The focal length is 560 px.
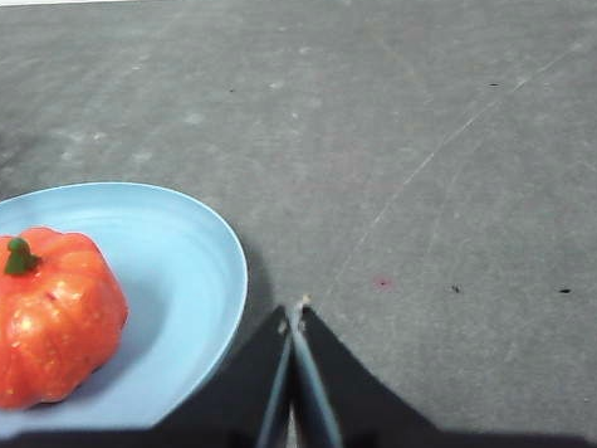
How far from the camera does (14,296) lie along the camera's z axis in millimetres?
228

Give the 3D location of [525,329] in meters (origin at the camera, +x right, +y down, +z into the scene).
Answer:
(0.107, 0.049, 0.270)

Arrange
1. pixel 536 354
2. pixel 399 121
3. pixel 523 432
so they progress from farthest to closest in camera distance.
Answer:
pixel 399 121 > pixel 536 354 > pixel 523 432

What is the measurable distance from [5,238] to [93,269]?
49 millimetres

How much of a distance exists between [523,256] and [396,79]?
23.8 cm

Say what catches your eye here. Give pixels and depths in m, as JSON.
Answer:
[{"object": "worktop", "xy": [484, 162], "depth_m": 0.382}, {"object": "blue plate", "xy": [189, 276], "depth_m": 0.308}, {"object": "pumpkin", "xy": [27, 316], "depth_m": 0.223}]

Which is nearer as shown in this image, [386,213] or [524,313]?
[524,313]

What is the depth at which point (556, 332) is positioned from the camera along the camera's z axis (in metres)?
0.268

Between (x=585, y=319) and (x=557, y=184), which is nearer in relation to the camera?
(x=585, y=319)

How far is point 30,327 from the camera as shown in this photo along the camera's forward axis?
0.222 m

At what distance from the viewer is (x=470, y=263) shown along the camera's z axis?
308mm

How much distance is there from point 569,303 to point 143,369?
0.207 meters

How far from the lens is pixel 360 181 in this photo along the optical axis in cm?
37.5

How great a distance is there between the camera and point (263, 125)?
1.466 feet

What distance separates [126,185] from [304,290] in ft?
0.428

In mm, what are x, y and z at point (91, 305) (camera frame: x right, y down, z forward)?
(-86, 34, 236)

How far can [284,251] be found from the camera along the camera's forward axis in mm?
327

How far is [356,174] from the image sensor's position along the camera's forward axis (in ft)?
1.258
